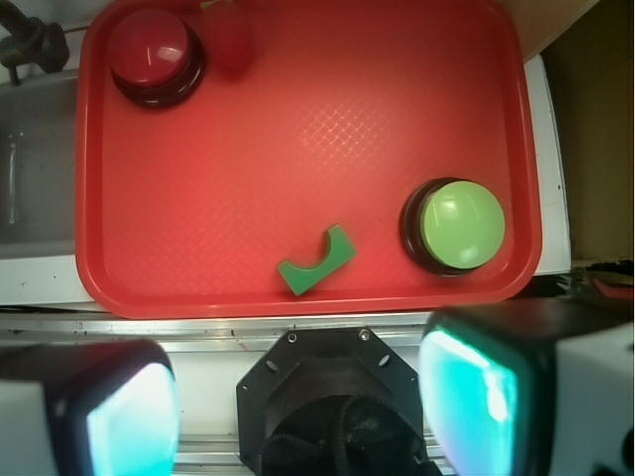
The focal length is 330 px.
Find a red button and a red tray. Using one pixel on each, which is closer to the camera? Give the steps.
Red button: pixel (152, 55), depth ≈ 26.1 cm
Red tray: pixel (297, 120), depth ≈ 29.6 cm
Depths: 26.1 < 29.6
Answer: red button
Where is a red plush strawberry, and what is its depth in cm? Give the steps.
Location: (228, 35)
Edge pixels: (206, 47), (252, 28)
Apparent size = √((252 − 206)² + (47 − 28)²) = 50 px
True size ≈ 4.4 cm
Depth = focal length × true size / apparent size = 330 × 4.4 / 50 = 29.0 cm
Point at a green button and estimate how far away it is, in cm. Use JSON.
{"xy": [460, 224], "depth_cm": 26.2}
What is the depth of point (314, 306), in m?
0.273
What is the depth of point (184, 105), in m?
0.293
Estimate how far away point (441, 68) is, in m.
0.302
